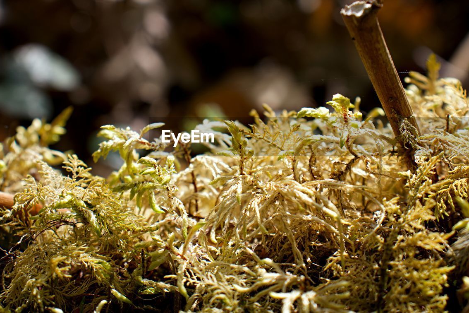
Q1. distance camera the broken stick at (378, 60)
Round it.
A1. 6 inches

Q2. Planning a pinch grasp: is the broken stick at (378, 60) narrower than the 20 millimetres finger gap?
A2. yes

